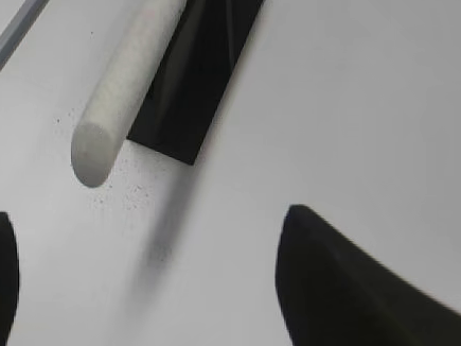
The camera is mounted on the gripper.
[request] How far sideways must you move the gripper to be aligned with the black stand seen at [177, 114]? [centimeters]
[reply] right: 2.2 centimeters
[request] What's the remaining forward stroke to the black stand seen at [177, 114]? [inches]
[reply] 9.4 inches
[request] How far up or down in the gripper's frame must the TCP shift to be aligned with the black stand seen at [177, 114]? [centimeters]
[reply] down: 6.2 centimeters
